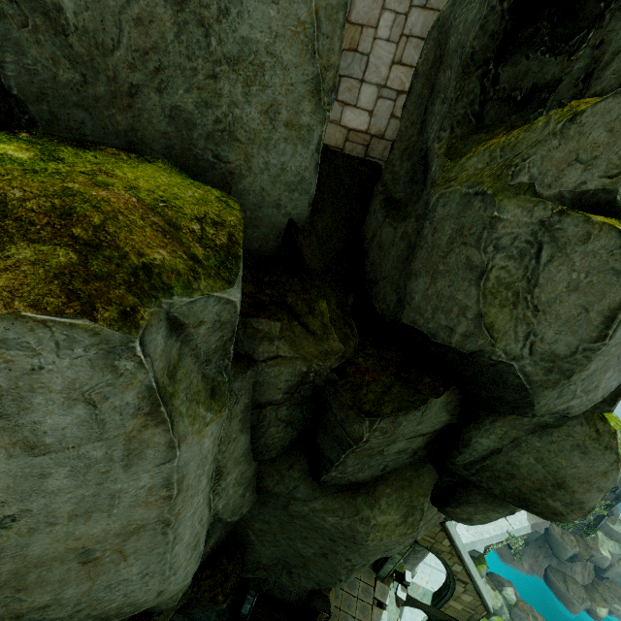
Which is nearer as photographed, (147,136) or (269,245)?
(147,136)

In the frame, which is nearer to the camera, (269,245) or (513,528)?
(269,245)

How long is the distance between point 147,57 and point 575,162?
137 inches

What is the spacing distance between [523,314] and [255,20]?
3400 mm

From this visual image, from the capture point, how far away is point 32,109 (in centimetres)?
253

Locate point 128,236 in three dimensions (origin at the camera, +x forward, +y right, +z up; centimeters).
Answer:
(190, -112, 46)

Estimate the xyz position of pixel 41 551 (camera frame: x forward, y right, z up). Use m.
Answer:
(2.13, -1.85, -1.65)

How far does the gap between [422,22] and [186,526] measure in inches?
292

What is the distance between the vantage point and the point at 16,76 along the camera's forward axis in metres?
2.41

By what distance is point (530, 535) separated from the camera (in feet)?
113

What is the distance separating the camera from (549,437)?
3.94 metres

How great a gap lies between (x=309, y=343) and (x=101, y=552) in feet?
8.26

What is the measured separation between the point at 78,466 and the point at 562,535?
49260mm

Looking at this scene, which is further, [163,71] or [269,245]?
[269,245]

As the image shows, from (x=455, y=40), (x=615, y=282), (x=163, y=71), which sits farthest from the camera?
(x=455, y=40)

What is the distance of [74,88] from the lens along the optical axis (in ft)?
8.32

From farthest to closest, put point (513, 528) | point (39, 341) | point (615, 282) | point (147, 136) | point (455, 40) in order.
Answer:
point (513, 528) → point (455, 40) → point (147, 136) → point (615, 282) → point (39, 341)

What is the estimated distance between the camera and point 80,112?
8.61ft

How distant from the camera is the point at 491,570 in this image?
3447 cm

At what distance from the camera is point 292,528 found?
552 cm

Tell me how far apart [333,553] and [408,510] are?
5.57 feet

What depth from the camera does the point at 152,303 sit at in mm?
1790

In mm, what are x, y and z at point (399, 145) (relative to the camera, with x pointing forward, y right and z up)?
(4125, 1179, 2198)
